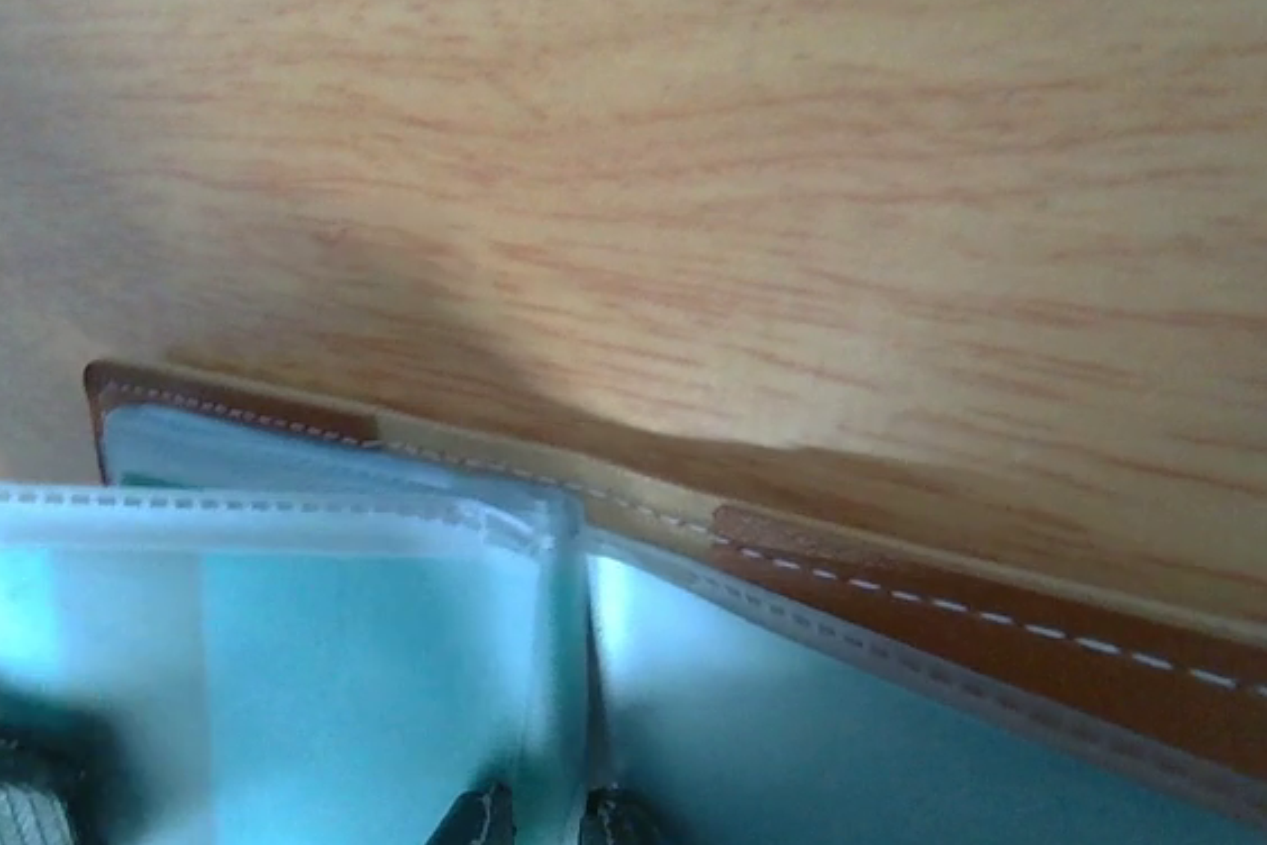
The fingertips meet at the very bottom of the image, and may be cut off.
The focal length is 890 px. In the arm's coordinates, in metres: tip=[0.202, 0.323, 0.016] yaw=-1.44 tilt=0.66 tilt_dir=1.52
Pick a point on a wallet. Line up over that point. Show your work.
Wallet: at (955, 787)
Spot straight below the gripper: (547, 837)
Error right in the picture ≈ 0.037 m
Error up in the picture ≈ 0.019 m
Picture right, in the arm's axes = (cos(yaw), sin(yaw)) = (cos(-1.44), sin(-1.44)) = (0.130, -0.991)
Picture up, in the arm's axes = (-sin(yaw), cos(yaw)) = (0.991, 0.130)
Move = error right * picture right + error up * picture up = 0.037 * (0.130, -0.991) + 0.019 * (0.991, 0.130) = (0.024, -0.034) m
New position = tip + move = (0.202, 0.323) + (0.024, -0.034) = (0.226, 0.289) m
Length of the move = sqrt(0.024^2 + (-0.034)^2) = 0.042 m
Lined up to begin with (within 0.02 m)? 0.042 >= 0.02, so no
